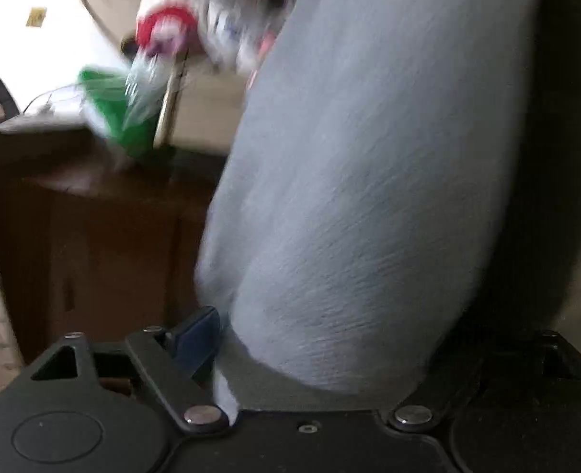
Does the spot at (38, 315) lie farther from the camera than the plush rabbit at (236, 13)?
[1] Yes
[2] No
[1] Yes
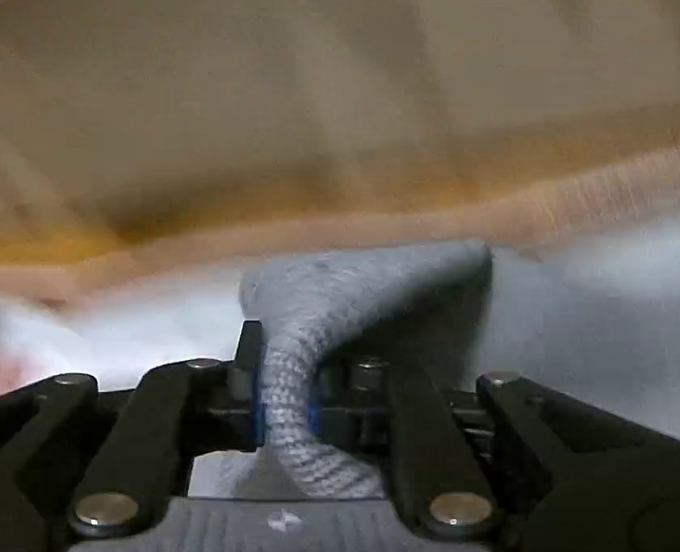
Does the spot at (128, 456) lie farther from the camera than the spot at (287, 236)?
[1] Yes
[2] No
[2] No
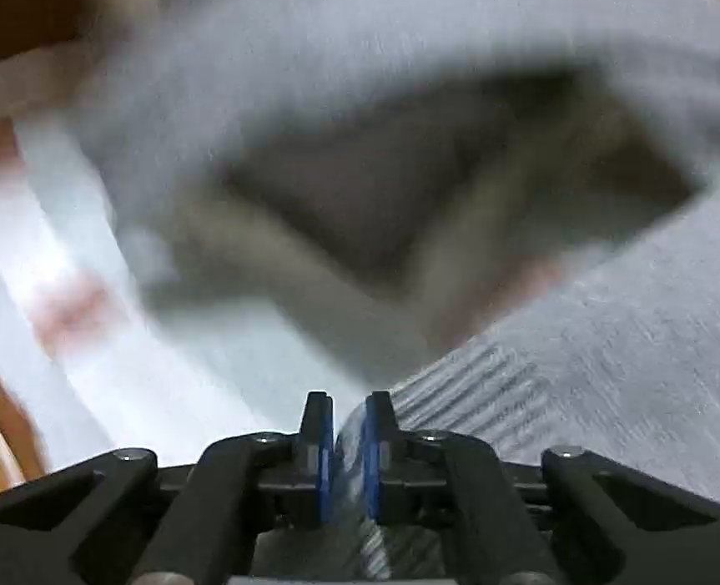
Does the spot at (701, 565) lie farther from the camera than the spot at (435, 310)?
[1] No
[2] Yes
[1] No
